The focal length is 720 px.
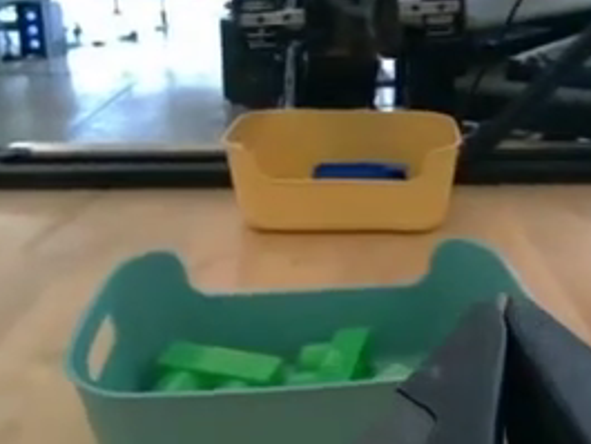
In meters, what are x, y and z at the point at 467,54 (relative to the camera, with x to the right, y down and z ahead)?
(0.236, -0.230, 0.965)

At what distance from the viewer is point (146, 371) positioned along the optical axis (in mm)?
395

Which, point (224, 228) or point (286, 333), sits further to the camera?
point (224, 228)

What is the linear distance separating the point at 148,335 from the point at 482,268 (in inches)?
7.05

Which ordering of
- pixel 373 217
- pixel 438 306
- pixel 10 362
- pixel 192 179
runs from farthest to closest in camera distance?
pixel 192 179, pixel 373 217, pixel 10 362, pixel 438 306

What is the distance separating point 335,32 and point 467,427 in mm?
508

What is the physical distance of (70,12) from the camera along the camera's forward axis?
5002 millimetres

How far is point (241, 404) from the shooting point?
274 millimetres

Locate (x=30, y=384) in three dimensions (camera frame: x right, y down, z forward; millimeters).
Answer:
(-146, 92, 441)

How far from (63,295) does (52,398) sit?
13.2 cm

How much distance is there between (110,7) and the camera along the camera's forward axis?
4958 millimetres

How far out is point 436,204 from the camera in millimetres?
615

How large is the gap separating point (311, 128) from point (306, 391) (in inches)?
17.56

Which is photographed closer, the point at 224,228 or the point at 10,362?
the point at 10,362

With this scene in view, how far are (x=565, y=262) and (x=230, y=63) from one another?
311mm

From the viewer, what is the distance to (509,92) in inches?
34.98

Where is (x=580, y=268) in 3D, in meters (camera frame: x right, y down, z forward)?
(0.223, 0.037, 0.538)

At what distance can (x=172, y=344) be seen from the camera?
1.311 feet

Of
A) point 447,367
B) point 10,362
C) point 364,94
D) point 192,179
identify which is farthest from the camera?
point 192,179

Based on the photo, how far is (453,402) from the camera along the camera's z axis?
0.234 feet

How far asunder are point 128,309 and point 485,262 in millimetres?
186

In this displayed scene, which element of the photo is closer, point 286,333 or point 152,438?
point 152,438

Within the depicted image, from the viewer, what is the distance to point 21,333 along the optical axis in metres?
0.50
